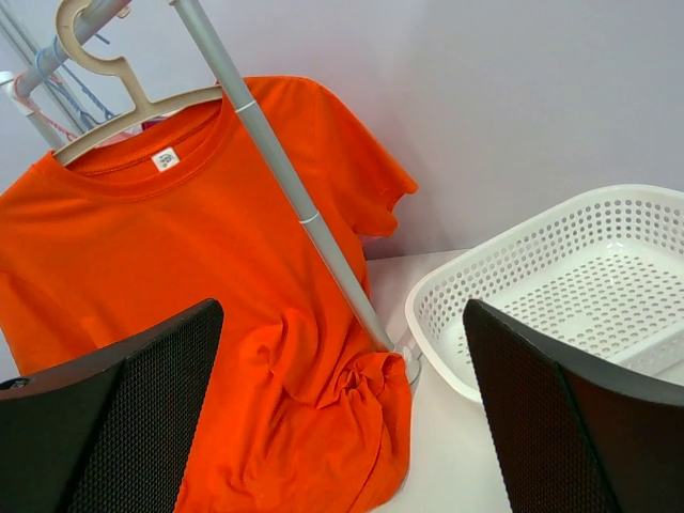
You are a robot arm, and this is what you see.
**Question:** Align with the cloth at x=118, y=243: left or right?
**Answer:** Left.

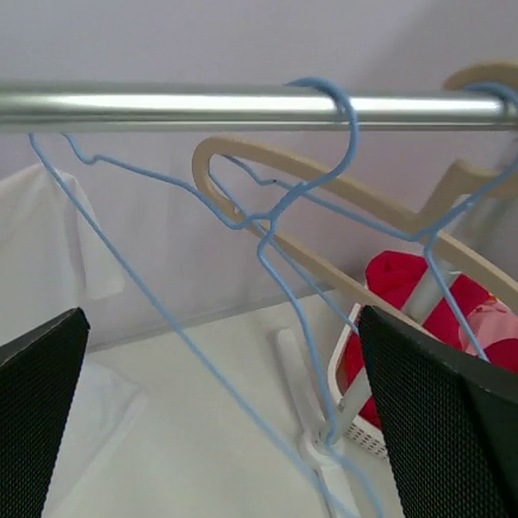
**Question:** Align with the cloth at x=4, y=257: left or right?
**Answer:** Left.

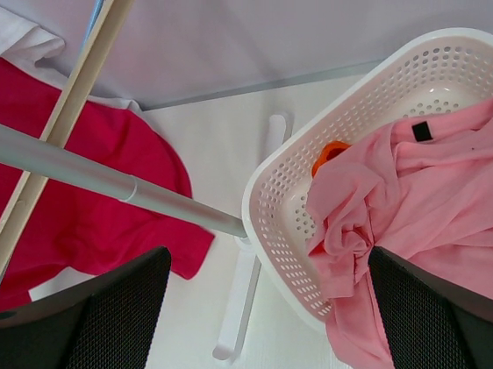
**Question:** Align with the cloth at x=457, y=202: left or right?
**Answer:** Right.

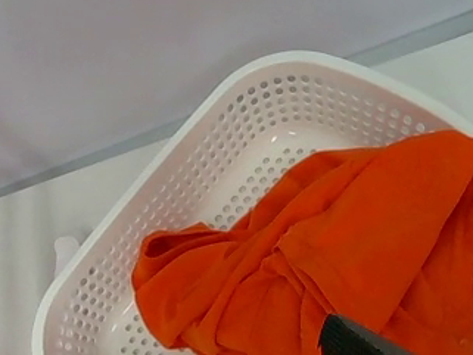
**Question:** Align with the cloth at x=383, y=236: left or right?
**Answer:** Right.

